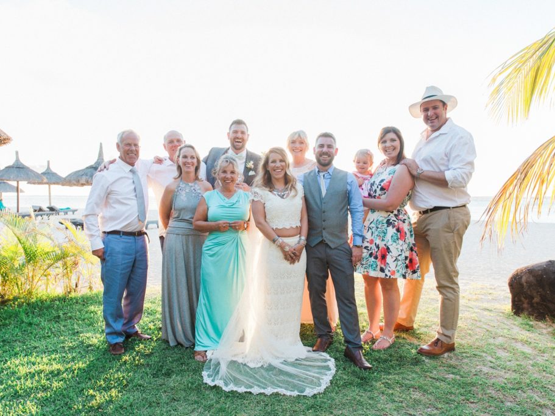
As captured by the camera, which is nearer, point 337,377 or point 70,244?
point 337,377

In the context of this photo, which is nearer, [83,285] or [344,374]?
[344,374]

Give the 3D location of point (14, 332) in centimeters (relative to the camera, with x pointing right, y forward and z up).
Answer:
(-358, 525, -169)

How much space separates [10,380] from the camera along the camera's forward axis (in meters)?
3.81

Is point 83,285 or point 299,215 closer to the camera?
point 299,215

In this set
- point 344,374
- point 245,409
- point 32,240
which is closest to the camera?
point 245,409

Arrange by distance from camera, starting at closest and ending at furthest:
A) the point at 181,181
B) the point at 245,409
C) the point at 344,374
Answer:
the point at 245,409 → the point at 344,374 → the point at 181,181

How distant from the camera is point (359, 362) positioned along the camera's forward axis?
13.3ft

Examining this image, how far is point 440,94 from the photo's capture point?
15.1 feet

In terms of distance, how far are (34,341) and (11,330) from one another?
669 mm

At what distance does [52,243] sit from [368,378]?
5859 mm

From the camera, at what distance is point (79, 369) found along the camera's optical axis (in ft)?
13.3

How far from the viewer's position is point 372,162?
5.91m

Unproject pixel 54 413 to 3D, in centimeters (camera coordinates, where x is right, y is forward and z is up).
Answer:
(-187, 323, -173)

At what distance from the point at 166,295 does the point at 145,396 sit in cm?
131

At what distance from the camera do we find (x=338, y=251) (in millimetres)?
4225

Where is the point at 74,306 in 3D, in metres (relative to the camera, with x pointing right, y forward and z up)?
(-3.31, 6.28, -1.61)

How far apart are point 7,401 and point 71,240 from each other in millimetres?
3892

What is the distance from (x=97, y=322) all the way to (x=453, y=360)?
15.8 ft

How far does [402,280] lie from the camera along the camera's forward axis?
9325 millimetres

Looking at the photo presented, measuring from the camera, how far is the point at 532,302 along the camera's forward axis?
18.7 feet

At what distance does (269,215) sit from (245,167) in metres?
1.45

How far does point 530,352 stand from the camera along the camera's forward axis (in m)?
4.53
